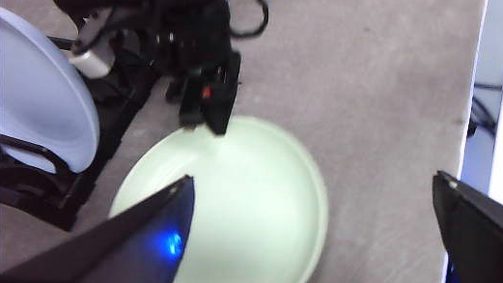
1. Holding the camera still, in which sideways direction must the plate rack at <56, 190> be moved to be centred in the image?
right
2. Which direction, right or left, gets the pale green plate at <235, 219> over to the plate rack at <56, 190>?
left
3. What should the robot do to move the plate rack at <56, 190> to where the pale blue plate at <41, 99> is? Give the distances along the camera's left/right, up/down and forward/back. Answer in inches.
0.5in left; 3.6in up; 0.2in back
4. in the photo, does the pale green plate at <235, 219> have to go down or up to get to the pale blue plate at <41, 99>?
up
